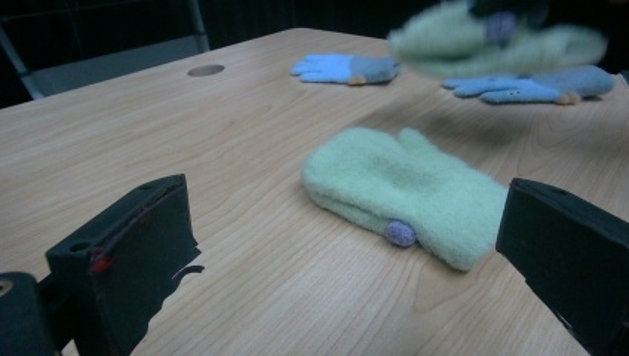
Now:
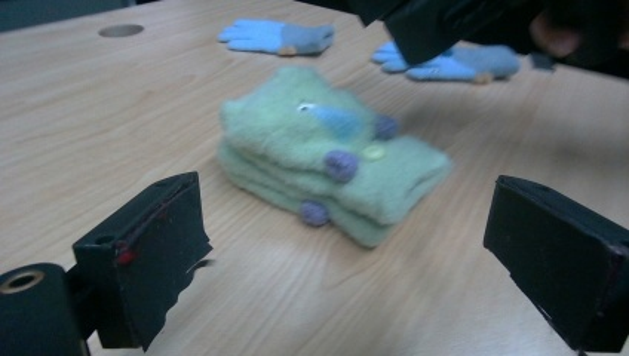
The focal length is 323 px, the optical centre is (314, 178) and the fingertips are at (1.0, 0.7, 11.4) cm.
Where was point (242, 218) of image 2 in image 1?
[327, 237]
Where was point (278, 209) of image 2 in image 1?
[362, 229]
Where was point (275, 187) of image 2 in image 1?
[359, 207]
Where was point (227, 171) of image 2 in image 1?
[311, 191]
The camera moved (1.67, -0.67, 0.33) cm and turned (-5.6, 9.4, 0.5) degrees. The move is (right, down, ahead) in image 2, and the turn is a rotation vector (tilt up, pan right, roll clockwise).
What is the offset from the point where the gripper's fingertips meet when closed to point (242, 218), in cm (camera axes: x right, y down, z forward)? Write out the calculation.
Match in image 1: (327, 237)
Lens distortion: small
Corrected for the turn = (327, 237) rotated by (5.6, -9.4, -0.5) degrees = (274, 205)
Parallax in x = 274 - 242 = 32 px
Pixels from centre = 274 - 314 = -40 px
Depth = (focal length × move right - pixels from centre × move ahead) / parallax = (323 × 1.67 - (-40) × 0.33) / 32 = (539.41 - (-13.2)) / 32 = 552.61 / 32 = 17.3 cm
Right of the camera = (x - centre x) × depth / focal length = (242 - 314) × 17.3 / 323 = -3.9 cm
Down from the camera = (y - centre y) × depth / focal length = (218 - 178) × 17.3 / 323 = 2.1 cm
Offset = (right, down, depth) - fingertips = (-3.9, 2.1, 17.3) - (1.0, 0.7, 11.4) = (-4.9, 1.4, 5.9) cm
Is that point where the fingertips would close? no
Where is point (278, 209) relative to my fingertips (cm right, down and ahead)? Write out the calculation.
Match in image 1: (362, 229)
Lens distortion: small
Corrected for the turn = (362, 229) rotated by (5.6, -9.4, -0.5) degrees = (309, 196)
Parallax in x = 309 - 278 = 31 px
Pixels from centre = 309 - 314 = -5 px
Depth = (focal length × move right - pixels from centre × move ahead) / parallax = (323 × 1.67 - (-5) × 0.33) / 31 = (539.41 - (-1.65)) / 31 = 541.06 / 31 = 17.5 cm
Right of the camera = (x - centre x) × depth / focal length = (278 - 314) × 17.5 / 323 = -2.0 cm
Down from the camera = (y - centre y) × depth / focal length = (209 - 178) × 17.5 / 323 = 1.7 cm
Offset = (right, down, depth) - fingertips = (-2.0, 1.7, 17.5) - (1.0, 0.7, 11.4) = (-3.0, 1.0, 6.1) cm
Is that point where the fingertips would close? no
